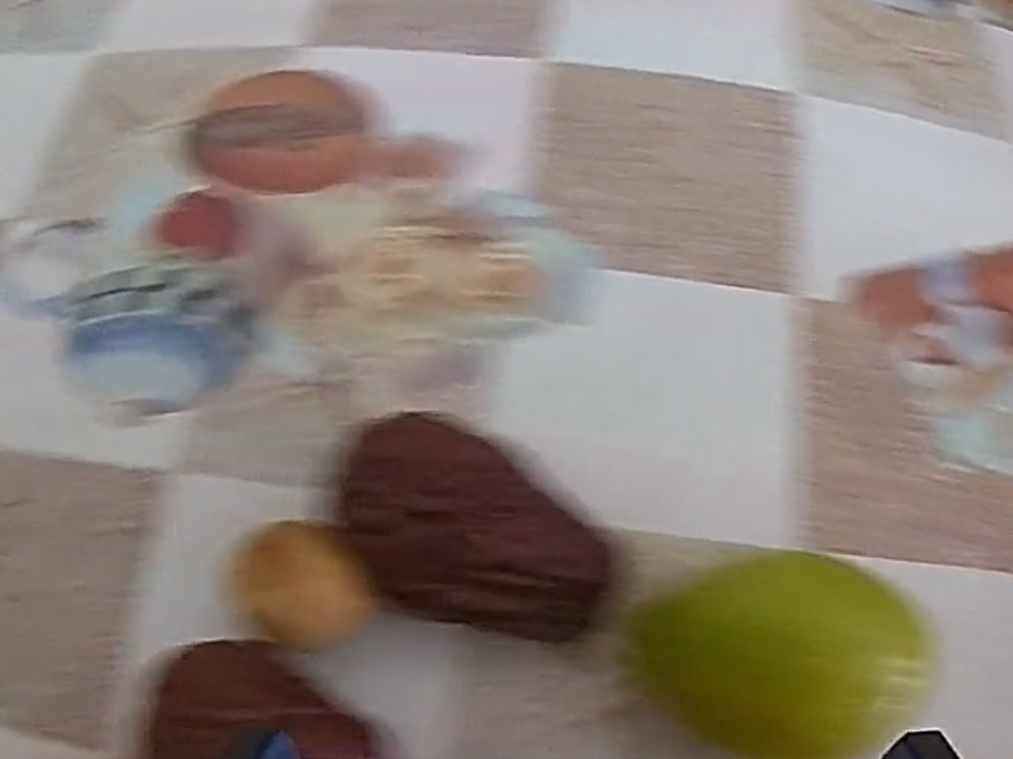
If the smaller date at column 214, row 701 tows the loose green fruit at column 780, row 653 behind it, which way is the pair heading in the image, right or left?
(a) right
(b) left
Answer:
b
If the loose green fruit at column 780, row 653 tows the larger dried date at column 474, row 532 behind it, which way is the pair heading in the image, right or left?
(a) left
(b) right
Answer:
b
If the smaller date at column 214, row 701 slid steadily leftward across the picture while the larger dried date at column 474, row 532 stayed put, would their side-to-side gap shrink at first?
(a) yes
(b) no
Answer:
b
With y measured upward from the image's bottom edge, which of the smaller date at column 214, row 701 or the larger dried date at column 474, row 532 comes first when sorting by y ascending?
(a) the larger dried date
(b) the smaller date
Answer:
b
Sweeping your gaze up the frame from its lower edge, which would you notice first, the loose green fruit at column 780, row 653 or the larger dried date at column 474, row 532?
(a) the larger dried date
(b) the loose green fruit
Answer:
b
